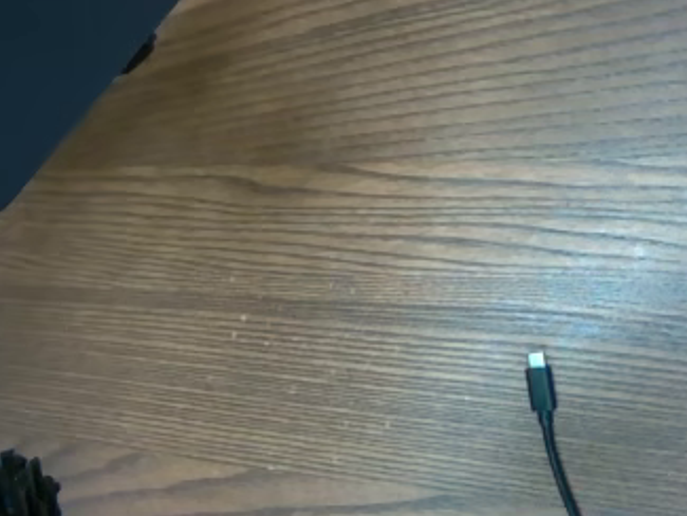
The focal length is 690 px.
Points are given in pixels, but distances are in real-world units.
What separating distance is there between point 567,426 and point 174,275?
0.23 metres

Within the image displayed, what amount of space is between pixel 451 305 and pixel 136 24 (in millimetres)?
208

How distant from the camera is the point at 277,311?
374 mm

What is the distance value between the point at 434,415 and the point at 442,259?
7.7 cm

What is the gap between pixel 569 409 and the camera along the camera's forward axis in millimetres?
313

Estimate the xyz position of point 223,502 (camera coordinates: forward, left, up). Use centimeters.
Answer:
(37.4, 6.4, -13.0)

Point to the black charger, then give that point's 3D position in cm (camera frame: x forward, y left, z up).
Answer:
[561, 478], at (30.9, -10.0, -10.1)

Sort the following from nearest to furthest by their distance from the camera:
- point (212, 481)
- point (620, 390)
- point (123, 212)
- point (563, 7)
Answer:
point (620, 390) < point (563, 7) < point (212, 481) < point (123, 212)

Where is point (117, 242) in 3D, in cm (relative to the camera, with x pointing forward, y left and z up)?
(41.9, 13.4, 1.0)

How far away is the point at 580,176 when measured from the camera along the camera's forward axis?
322 mm

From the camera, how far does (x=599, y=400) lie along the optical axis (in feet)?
1.01

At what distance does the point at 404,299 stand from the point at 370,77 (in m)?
0.12

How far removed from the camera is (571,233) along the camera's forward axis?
0.32 meters

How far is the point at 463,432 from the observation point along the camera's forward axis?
0.33 m

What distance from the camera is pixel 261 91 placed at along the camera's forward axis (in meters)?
0.39

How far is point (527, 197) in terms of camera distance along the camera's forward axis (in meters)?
0.33

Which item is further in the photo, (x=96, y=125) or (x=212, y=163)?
(x=96, y=125)

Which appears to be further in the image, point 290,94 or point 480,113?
point 290,94
